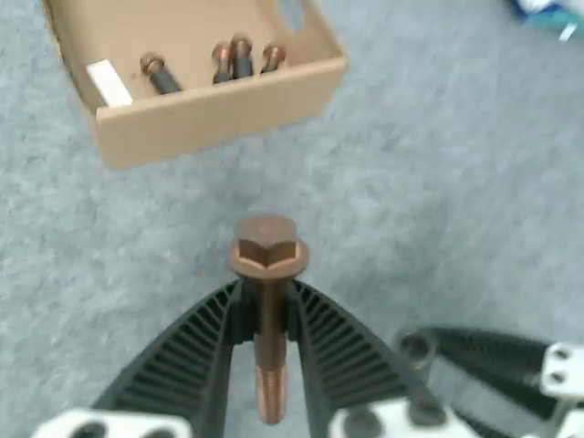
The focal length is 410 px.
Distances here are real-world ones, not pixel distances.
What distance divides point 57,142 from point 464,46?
439mm

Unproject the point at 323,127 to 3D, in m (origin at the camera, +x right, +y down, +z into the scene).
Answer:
(0.030, -0.084, 0.376)

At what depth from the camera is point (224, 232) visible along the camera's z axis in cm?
31.1

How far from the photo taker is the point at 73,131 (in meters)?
0.307

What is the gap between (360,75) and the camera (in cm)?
41.3

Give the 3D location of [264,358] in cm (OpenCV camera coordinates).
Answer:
(-0.8, 4.3, 12.8)

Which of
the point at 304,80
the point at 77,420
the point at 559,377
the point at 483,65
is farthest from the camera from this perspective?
the point at 483,65

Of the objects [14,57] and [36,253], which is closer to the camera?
[36,253]

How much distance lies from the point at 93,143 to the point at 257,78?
0.435 feet

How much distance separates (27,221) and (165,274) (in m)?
0.096

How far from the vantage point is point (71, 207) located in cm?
28.6

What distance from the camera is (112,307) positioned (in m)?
0.269

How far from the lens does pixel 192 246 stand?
0.299 meters

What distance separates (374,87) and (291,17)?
0.358 feet

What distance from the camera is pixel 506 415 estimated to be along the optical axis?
32.3 centimetres

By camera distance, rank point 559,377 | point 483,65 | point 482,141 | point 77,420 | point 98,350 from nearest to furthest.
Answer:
point 77,420 → point 559,377 → point 98,350 → point 482,141 → point 483,65

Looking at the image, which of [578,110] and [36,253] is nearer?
[36,253]

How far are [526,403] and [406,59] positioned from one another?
1.207ft

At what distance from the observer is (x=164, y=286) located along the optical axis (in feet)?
0.930

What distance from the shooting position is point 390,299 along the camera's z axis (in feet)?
1.086

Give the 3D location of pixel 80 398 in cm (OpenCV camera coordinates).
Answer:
(-12.4, 10.6, 24.5)

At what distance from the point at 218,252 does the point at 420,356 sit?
167mm

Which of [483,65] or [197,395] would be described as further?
[483,65]
